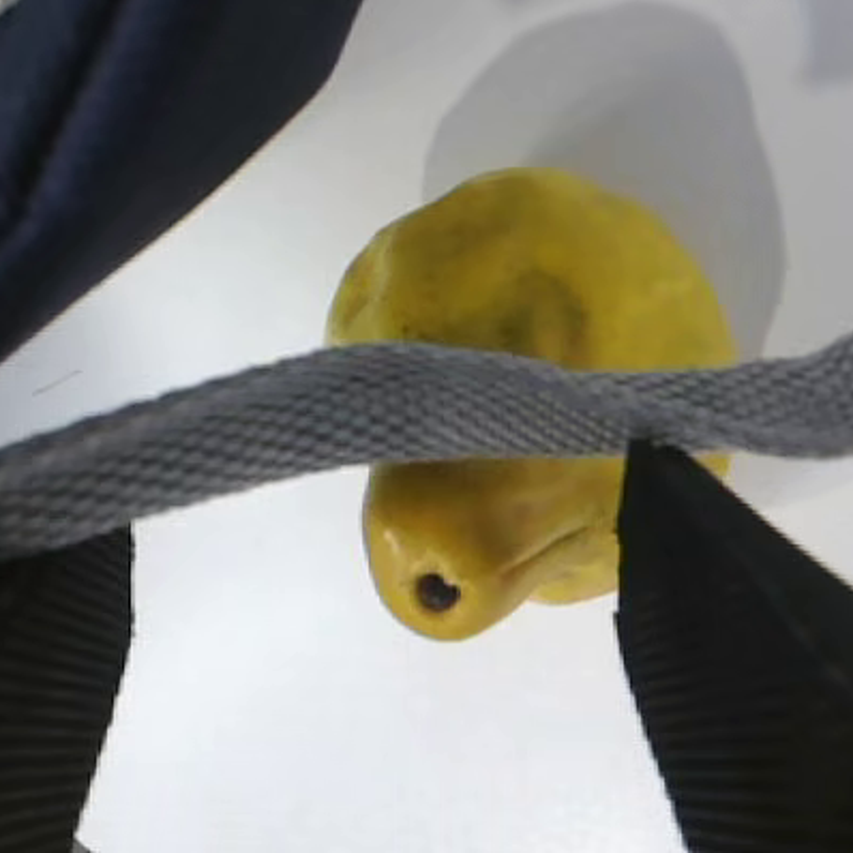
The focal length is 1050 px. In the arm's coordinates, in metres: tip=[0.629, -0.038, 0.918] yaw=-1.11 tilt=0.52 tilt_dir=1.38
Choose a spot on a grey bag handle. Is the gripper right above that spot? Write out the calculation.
Grey bag handle: at (397, 414)
Spot straight below the gripper: (419, 482)
Gap right in the picture ≈ 0.008 m (measured in the arm's xy plane; from this camera angle, the point appears left of the landing spot)
Gap up in the picture ≈ 0.015 m
Picture right, in the arm's axes = (cos(yaw), sin(yaw)) = (cos(-1.11), sin(-1.11)) = (0.445, -0.896)
Picture up, in the arm's axes = (-sin(yaw), cos(yaw)) = (0.896, 0.445)
Move = gap right × picture right + gap up × picture up = 0.008 × (0.445, -0.896) + 0.015 × (0.896, 0.445) = (0.017, 0.000) m
Goal = tip + move = (0.629, -0.038) + (0.017, 0.000) = (0.646, -0.038) m
Length of the move = √(0.017² + 0.000²) = 0.017 m
Lined up (within 0.02 m)? 0.017 < 0.02, so yes
